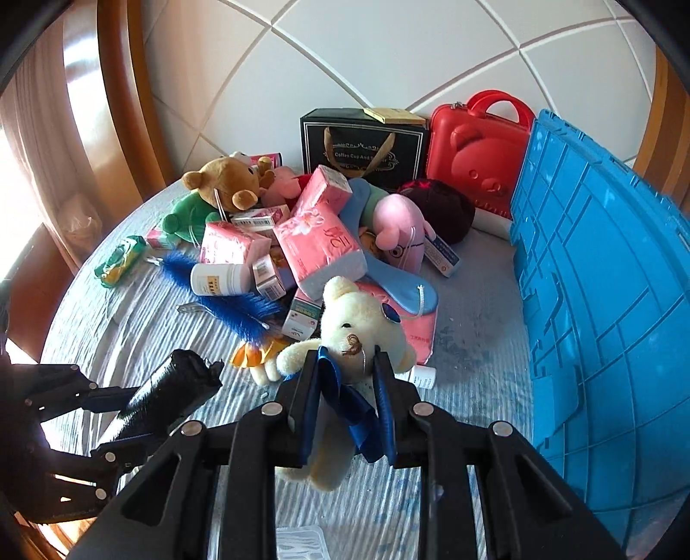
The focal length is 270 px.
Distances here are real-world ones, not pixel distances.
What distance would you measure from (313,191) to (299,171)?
0.417m

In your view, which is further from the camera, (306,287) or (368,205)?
(368,205)

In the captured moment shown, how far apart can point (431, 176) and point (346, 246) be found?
0.345 metres

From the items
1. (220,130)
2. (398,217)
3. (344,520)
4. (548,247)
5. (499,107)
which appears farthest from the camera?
(220,130)

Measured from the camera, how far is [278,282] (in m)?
0.337

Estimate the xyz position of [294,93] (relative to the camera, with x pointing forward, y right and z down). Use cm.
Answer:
(54.2, -13.1, -51.9)

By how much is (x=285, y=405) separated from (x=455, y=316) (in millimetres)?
358

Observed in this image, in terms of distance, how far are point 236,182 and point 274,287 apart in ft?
0.706

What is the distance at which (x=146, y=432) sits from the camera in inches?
4.69

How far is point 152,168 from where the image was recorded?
2.187 feet

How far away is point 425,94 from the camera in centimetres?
48.4

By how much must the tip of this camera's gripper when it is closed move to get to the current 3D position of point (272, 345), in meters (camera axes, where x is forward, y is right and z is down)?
(0.188, -0.091, 0.030)

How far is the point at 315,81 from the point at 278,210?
0.406 metres

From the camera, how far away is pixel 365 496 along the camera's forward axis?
0.234 metres

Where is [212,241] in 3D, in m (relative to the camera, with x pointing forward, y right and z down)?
(0.386, -0.213, -0.082)

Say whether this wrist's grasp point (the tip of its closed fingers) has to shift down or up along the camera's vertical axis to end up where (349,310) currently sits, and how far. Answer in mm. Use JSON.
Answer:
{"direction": "up", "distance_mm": 27}

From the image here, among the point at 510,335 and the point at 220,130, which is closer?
the point at 510,335

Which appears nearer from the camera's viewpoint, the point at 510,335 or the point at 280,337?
the point at 280,337

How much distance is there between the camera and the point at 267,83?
52.4 cm

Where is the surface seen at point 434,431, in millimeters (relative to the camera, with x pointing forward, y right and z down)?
(68, 27, 42)

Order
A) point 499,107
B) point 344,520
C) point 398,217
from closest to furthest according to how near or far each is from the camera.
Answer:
1. point 344,520
2. point 398,217
3. point 499,107

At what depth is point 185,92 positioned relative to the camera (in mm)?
540

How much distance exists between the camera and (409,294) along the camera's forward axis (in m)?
0.335

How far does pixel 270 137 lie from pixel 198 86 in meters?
0.313

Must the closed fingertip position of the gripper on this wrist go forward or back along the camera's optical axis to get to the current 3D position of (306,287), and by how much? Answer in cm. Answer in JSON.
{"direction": "forward", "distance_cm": 18.1}

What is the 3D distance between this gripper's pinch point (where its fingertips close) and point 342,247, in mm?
195

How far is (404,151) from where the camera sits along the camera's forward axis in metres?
0.500
